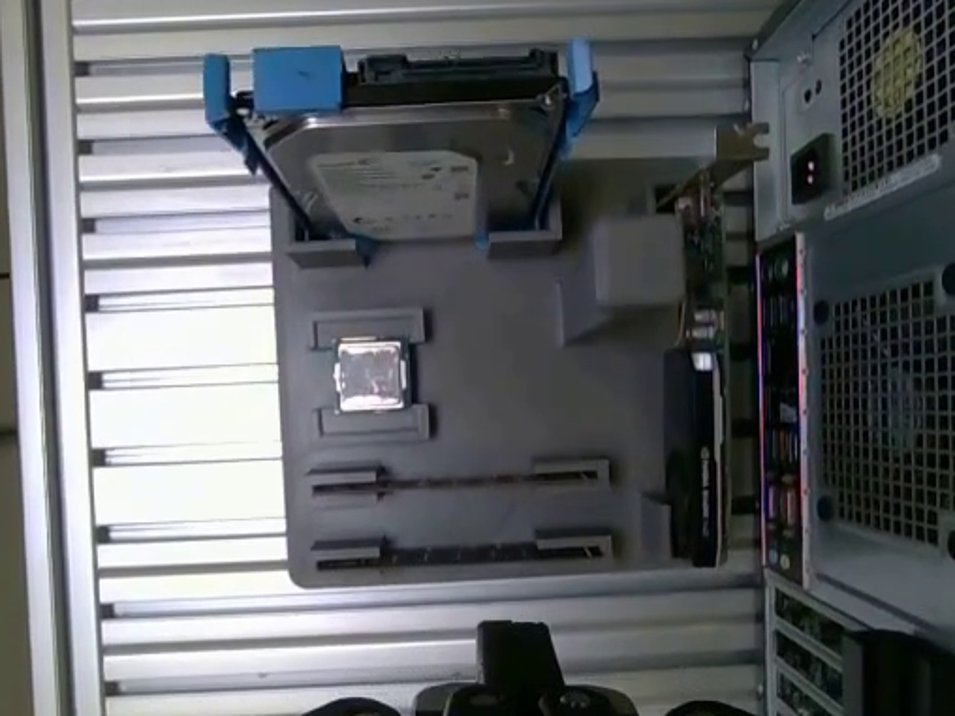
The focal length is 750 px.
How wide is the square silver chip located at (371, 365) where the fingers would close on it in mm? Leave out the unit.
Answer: 34
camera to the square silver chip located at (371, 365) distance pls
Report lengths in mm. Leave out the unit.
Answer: 359
